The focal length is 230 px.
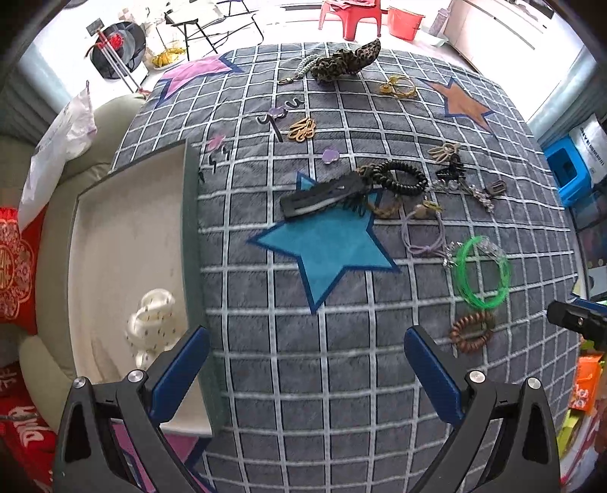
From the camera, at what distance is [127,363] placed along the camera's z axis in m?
0.183

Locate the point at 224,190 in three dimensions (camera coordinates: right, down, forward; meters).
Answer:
(-0.085, -0.071, 0.225)

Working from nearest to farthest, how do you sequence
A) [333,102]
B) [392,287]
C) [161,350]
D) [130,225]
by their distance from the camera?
1. [161,350]
2. [392,287]
3. [130,225]
4. [333,102]

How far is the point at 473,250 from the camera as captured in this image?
204 millimetres

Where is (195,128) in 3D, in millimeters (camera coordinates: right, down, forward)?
(-147, -174, 252)

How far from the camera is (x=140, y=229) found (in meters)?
0.217

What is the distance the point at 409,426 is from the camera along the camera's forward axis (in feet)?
0.550

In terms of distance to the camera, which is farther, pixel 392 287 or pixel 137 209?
pixel 137 209

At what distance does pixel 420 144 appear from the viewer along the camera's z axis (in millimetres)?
235

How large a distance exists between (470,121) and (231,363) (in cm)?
44.7

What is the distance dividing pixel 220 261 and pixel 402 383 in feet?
0.668

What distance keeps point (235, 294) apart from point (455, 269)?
214 millimetres

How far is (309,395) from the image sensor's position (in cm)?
18.1

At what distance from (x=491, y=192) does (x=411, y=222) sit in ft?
0.437

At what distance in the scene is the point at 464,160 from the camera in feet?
0.750

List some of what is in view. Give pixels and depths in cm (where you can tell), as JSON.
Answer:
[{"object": "white tray", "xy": [114, 247], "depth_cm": 21.4}, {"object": "black spiral tie", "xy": [402, 176]}, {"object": "leopard scrunchie", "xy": [349, 61], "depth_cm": 22.7}, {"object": "purple elastic", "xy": [423, 231], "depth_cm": 21.0}, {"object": "white spotted scrunchie", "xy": [152, 322], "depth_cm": 15.0}, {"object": "grey checked cloth", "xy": [342, 379], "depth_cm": 18.3}]

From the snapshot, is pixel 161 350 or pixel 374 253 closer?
pixel 161 350

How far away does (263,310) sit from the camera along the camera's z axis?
0.199 meters
